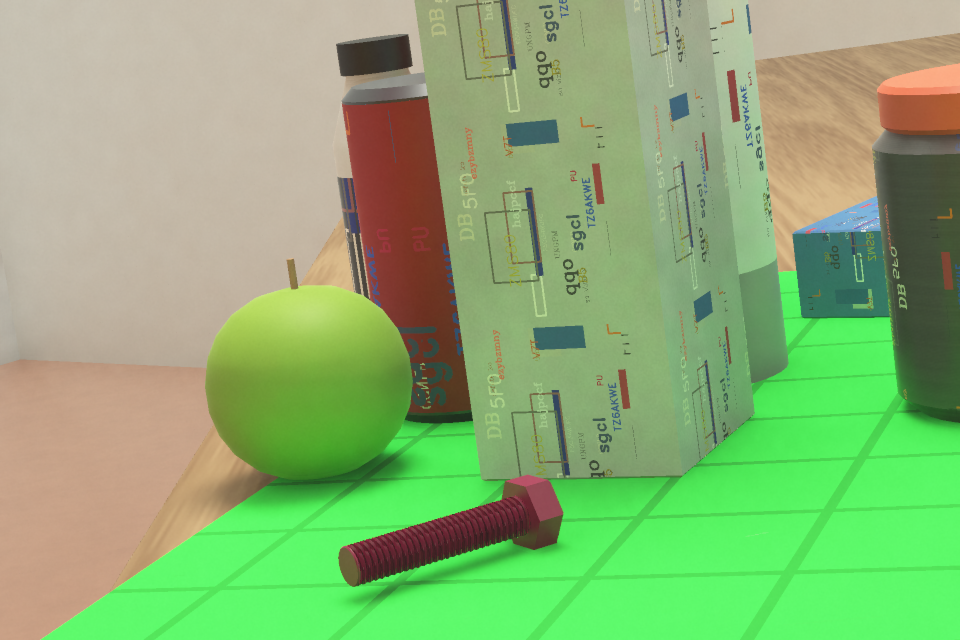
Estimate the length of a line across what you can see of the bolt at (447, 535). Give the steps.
Physical size ≈ 6.6 cm
Endpoints: (339, 567), (559, 504)
Size in pixels = √((559 − 339)² + (567 − 504)²) = 229 px
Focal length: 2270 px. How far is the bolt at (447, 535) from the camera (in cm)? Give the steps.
Distance = focal length × physical size / size in pixels = 2270 × 6.6 / 229 = 65.4 cm
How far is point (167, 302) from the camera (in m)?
4.565
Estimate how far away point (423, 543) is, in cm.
62.4
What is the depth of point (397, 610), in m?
0.604
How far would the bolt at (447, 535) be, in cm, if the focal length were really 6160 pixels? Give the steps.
Distance = focal length × physical size / size in pixels = 6160 × 6.6 / 229 = 177.5 cm
